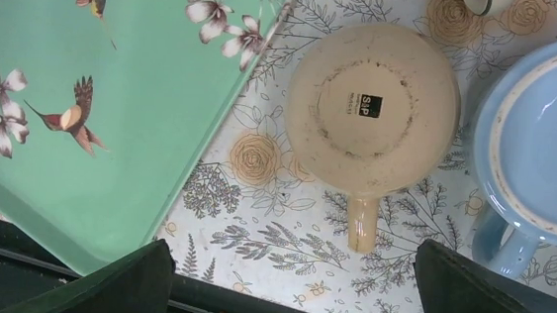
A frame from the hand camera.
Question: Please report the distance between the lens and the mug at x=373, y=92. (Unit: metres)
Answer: about 0.214 m

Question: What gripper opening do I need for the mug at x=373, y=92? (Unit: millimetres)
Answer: about 90 mm

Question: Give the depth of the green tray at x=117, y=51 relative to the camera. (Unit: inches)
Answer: about 13.0 in

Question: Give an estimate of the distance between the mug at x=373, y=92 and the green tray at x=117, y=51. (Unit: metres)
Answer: about 0.220 m

